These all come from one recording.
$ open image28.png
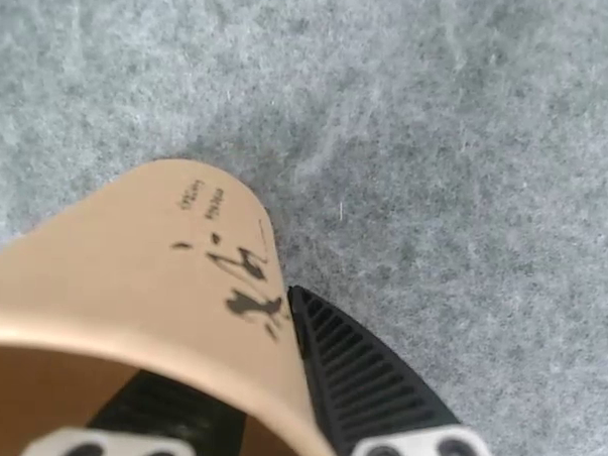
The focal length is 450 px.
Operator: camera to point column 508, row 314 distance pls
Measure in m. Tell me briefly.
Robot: I'd estimate 0.149 metres.
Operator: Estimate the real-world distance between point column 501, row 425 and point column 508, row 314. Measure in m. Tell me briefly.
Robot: About 0.039 metres, straight-line.
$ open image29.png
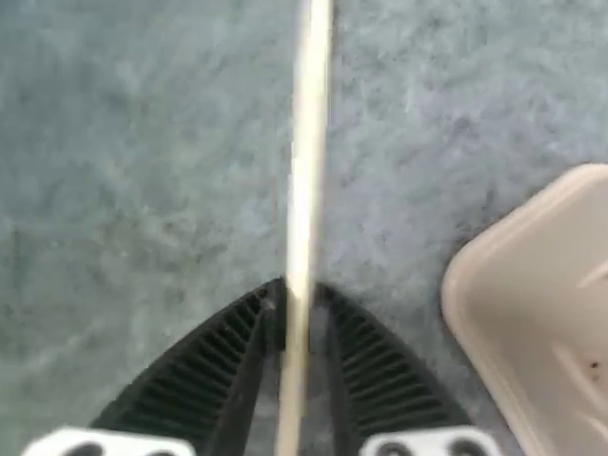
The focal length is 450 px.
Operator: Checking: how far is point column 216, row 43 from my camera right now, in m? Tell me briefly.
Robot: The camera is 0.122 metres from point column 216, row 43.
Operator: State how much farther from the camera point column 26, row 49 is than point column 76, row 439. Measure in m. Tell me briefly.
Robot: 0.040 metres farther.
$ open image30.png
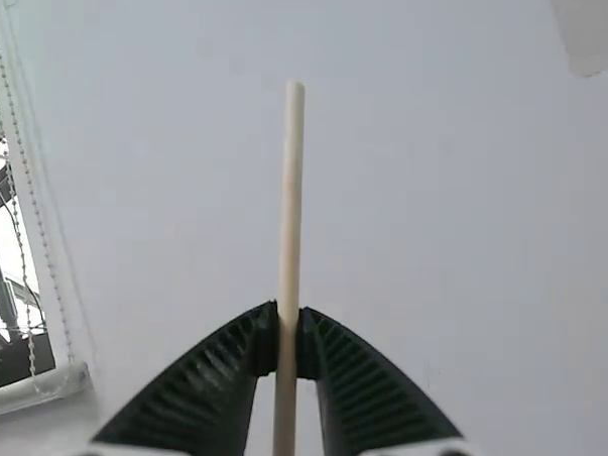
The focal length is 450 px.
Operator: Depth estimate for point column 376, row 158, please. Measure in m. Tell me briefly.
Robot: 0.327 metres or so.
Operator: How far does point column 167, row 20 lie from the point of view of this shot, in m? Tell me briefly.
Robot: 0.395 metres from the camera.
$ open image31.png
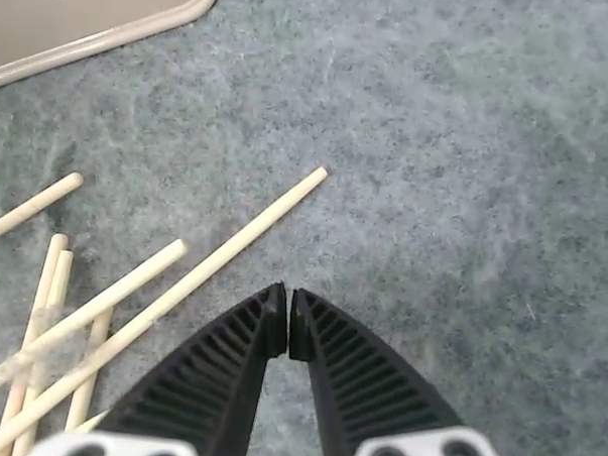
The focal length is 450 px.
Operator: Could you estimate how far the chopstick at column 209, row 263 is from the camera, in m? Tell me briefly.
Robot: About 0.164 metres.
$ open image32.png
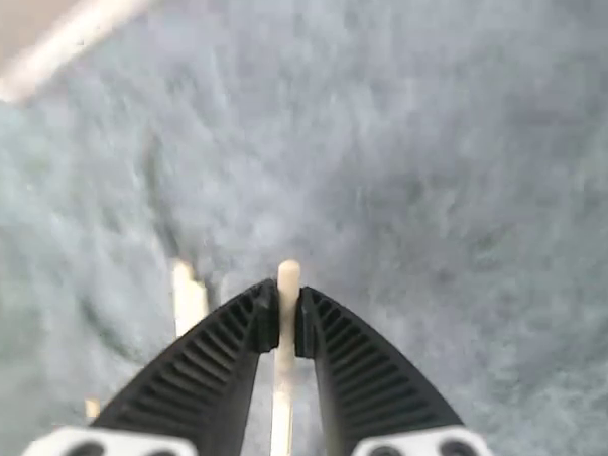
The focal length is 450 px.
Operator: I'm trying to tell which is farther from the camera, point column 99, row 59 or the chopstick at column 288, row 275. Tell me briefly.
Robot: Point column 99, row 59, I'd say.
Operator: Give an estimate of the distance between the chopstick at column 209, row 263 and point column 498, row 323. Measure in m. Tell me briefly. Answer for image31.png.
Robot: Somewhere around 0.100 metres.
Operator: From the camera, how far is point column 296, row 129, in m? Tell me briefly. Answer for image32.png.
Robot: The camera is 0.153 metres from point column 296, row 129.
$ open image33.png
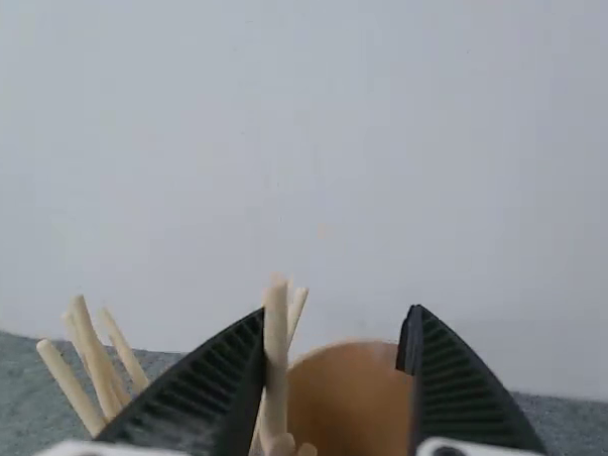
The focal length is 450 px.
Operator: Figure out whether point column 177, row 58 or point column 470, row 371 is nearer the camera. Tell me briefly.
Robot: Point column 470, row 371 is closer.
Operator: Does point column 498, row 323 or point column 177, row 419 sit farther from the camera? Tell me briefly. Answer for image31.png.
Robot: Looks like point column 498, row 323.
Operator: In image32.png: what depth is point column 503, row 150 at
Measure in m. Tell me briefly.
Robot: I'd say 0.135 metres.
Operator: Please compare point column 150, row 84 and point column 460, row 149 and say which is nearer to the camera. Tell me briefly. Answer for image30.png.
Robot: It looks like point column 460, row 149 is nearer.
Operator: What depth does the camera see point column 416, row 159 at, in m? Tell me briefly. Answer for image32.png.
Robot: Close to 0.142 metres.
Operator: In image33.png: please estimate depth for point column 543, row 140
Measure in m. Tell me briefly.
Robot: Maybe 0.298 metres.
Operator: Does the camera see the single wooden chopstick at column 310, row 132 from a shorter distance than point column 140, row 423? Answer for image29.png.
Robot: Nope.
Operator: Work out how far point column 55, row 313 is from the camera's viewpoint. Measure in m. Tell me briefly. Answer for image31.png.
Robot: Somewhere near 0.166 metres.
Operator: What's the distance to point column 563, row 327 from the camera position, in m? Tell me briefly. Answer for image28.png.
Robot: 0.151 metres from the camera.
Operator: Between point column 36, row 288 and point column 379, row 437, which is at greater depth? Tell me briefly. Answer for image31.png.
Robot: It would be point column 36, row 288.
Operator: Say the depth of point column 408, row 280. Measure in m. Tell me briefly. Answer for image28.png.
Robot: Estimated at 0.145 metres.
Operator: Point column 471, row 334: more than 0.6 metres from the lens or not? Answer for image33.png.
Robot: Nope.
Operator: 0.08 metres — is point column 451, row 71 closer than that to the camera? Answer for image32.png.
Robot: Nope.
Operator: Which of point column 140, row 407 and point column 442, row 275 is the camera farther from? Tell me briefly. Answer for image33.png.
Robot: That's point column 442, row 275.
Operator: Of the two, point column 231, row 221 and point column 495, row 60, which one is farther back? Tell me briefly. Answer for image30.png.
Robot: Point column 231, row 221.
